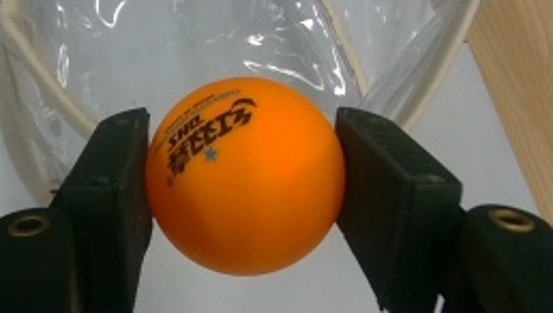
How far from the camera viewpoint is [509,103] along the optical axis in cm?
39.3

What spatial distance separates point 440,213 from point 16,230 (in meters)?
0.068

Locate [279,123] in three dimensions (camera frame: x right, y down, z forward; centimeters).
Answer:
(0.0, -0.6, 9.2)

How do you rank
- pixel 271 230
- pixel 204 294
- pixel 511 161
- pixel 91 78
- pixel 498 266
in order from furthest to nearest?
pixel 511 161
pixel 91 78
pixel 204 294
pixel 271 230
pixel 498 266

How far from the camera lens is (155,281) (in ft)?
1.005

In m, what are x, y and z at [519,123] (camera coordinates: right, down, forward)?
(0.185, -0.026, 0.390)

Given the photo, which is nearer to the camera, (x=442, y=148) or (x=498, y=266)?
(x=498, y=266)

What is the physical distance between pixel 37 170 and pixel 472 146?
0.295 metres

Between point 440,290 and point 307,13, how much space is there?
0.316 meters

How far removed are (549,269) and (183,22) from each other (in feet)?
1.086

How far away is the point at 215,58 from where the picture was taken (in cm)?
35.2

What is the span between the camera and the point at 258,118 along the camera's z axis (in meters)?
0.091

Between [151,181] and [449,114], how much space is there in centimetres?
31.2

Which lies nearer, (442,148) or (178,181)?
(178,181)

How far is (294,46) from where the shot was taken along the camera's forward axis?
1.191 ft

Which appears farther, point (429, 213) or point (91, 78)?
point (91, 78)

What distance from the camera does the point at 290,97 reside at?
0.099 meters

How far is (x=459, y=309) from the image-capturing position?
7.8cm

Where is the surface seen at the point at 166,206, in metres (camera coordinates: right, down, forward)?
(-0.022, 0.010, 0.092)

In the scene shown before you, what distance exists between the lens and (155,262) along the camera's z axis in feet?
1.015

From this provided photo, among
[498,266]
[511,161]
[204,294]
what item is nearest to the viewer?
[498,266]

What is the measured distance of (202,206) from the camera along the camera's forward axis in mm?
88

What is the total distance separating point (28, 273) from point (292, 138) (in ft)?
0.172
